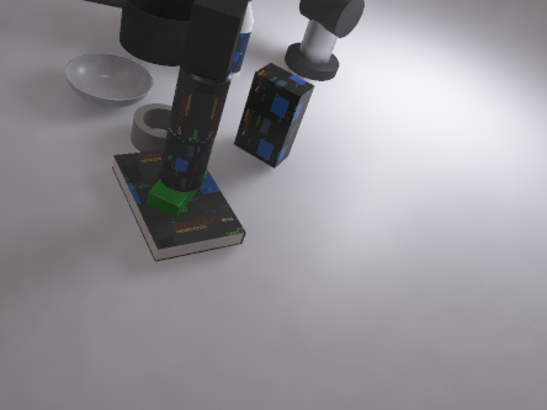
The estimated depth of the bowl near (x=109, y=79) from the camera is 117.3 cm.
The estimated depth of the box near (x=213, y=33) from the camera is 72.3 cm.
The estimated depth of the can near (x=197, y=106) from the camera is 78.5 cm.
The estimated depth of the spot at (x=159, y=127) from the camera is 110.6 cm.
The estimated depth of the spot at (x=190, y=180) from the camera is 89.2 cm.
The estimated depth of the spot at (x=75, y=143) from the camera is 100.9 cm.
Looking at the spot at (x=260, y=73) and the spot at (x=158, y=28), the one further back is the spot at (x=158, y=28).
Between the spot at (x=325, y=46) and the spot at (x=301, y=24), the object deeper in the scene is the spot at (x=301, y=24).
